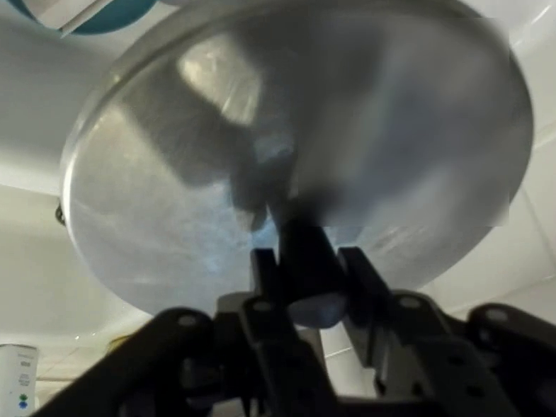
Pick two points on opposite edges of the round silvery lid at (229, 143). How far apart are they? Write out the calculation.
Real span ≈ 14.0 cm
Opposite edges: (61, 161), (532, 112)
Apparent span = √((532 − 61)² + (161 − 112)²) = 474 px
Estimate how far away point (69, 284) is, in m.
0.870
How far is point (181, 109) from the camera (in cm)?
14.2
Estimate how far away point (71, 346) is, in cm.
88.0
